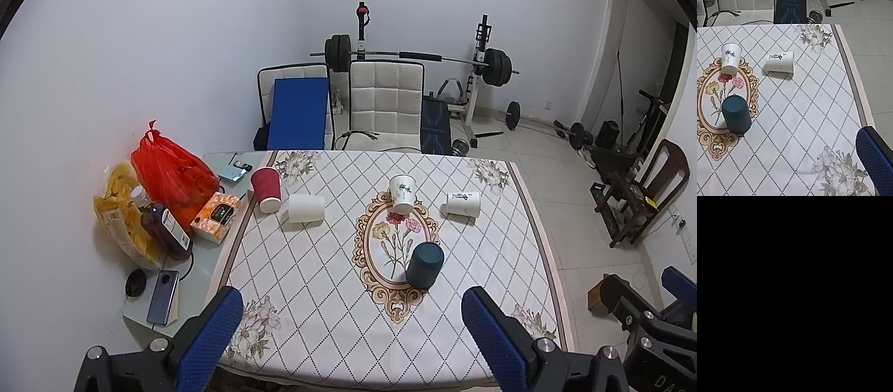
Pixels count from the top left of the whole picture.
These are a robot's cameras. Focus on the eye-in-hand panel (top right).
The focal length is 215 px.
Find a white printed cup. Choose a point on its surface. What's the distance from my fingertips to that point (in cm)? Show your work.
Where the fingertips would meet: at (769, 125), depth ~ 12.9 cm
White printed cup: at (731, 58), depth ~ 68.2 cm
Ahead = object depth - fingertip depth = 68.2 - 12.9 = 55.3 cm
Right of the fingertips ~ -11.8 cm
Down from the fingertips ~ -6.4 cm
Distance = sqrt(ahead**2 + right**2 + down**2) = sqrt(55.3**2 + (-11.8)**2 + (-6.4)**2) = 56.9 cm
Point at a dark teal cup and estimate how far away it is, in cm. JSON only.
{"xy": [736, 113], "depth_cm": 50.1}
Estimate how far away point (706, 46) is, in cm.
80.8
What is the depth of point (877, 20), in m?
2.15
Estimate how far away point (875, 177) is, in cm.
8.9
